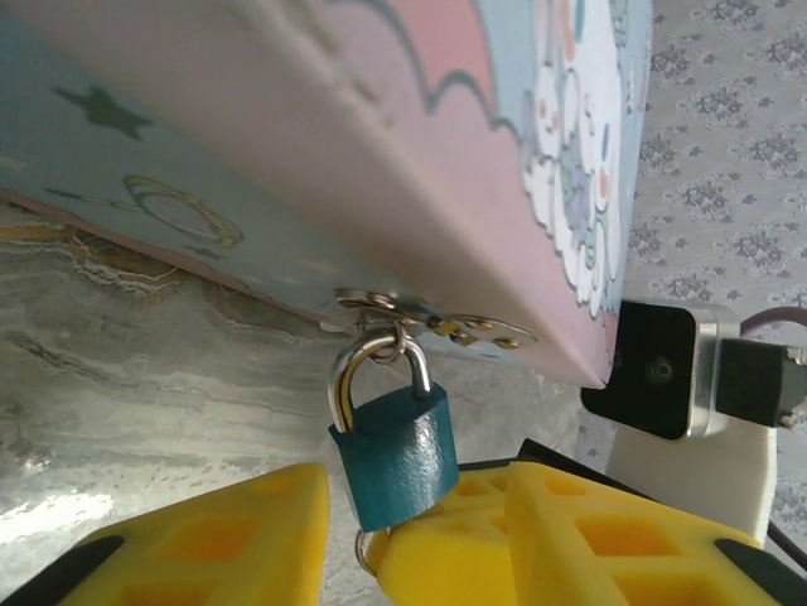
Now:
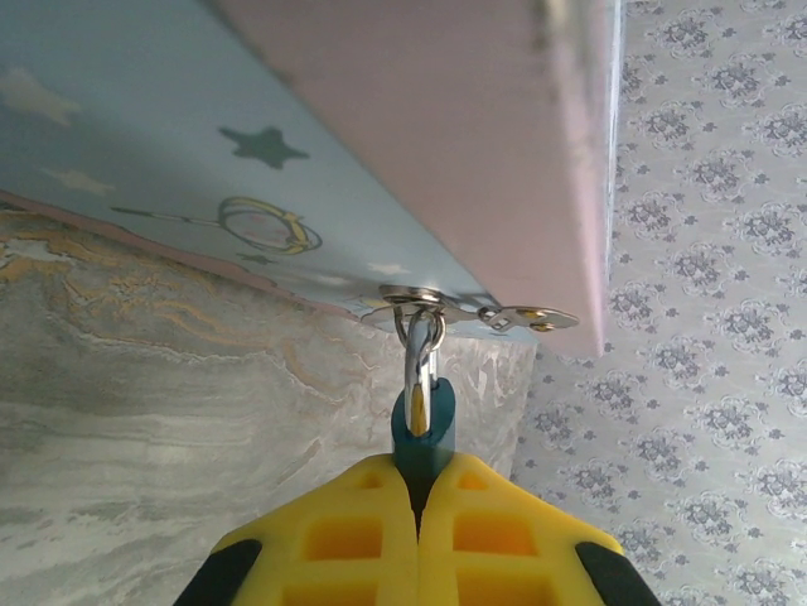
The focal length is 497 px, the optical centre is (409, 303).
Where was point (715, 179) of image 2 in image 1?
[774, 156]
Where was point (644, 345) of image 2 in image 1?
hidden
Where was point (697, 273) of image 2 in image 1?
[759, 253]
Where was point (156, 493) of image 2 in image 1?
[279, 452]
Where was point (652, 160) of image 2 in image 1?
[704, 141]
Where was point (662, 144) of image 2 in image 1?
[715, 124]
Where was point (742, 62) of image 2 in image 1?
[797, 32]
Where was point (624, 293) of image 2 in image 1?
[682, 278]
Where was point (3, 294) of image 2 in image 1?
[179, 289]
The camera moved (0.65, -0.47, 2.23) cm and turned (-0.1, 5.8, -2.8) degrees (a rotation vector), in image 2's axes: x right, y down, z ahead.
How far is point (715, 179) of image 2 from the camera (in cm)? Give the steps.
In image 1: (774, 156)
Lens distortion: small
Corrected for the turn = (774, 156) rotated by (0.1, -5.8, 2.8) degrees = (708, 180)
Parallax in x = 708 - 715 = -7 px, too small to triangulate
Estimated depth ~ 60.0 cm
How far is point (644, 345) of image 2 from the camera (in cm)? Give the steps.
In image 1: hidden, so can't triangulate
Estimated depth ~ 62.0 cm
